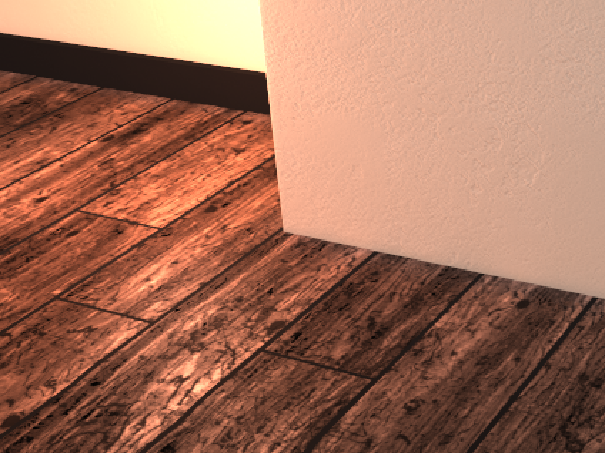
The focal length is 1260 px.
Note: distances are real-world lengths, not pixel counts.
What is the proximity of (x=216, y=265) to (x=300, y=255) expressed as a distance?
0.50ft

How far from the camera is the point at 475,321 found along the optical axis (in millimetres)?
2068

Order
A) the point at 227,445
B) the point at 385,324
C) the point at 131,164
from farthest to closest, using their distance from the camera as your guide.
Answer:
the point at 131,164, the point at 385,324, the point at 227,445

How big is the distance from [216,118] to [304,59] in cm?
81

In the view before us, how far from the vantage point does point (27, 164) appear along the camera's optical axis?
110 inches

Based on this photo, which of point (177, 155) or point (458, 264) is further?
point (177, 155)

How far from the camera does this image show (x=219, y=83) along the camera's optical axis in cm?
302

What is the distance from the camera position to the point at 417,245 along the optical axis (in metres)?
2.26

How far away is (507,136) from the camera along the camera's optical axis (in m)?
2.05

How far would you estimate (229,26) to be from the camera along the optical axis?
296 centimetres

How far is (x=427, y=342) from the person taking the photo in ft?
6.62

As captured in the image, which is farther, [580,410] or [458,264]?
[458,264]

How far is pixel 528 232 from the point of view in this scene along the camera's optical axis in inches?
83.4

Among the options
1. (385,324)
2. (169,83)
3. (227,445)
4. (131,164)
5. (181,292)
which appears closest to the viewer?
(227,445)

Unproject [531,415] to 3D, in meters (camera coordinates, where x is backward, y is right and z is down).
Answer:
(-1.82, 0.33, 0.28)

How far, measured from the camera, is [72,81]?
10.8 feet

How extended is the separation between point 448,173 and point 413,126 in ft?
0.33

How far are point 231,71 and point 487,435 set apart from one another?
56.5 inches

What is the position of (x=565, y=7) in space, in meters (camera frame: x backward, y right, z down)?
(-1.89, 0.40, -0.33)

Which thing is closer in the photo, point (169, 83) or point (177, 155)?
point (177, 155)

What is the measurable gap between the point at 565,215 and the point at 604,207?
0.24 ft

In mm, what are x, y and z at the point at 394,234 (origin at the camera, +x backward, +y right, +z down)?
(-2277, 166, 14)

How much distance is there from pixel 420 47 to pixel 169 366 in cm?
65
